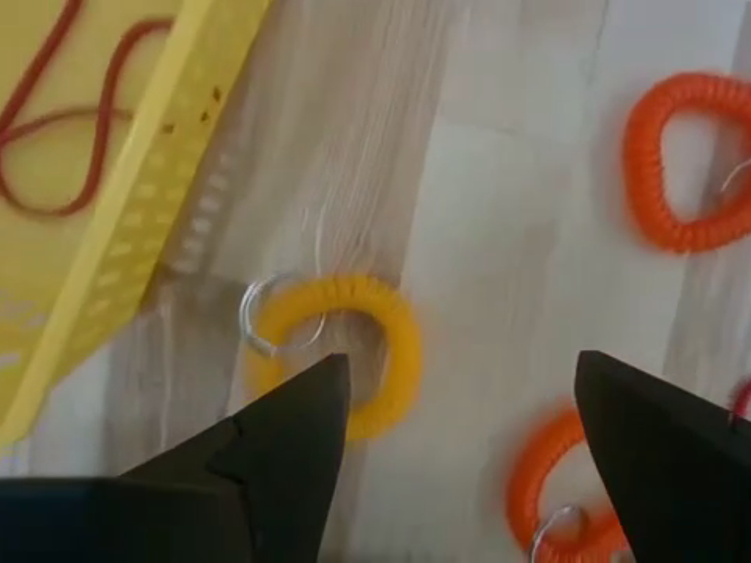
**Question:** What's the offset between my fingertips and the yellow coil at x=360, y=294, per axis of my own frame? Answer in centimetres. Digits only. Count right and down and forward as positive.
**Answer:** [-2.9, -0.2, 4.2]

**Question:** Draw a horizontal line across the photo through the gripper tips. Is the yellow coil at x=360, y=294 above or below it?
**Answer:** above

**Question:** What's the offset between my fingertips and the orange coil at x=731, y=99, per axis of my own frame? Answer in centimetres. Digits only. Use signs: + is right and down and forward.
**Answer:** [8.3, -5.7, 6.6]

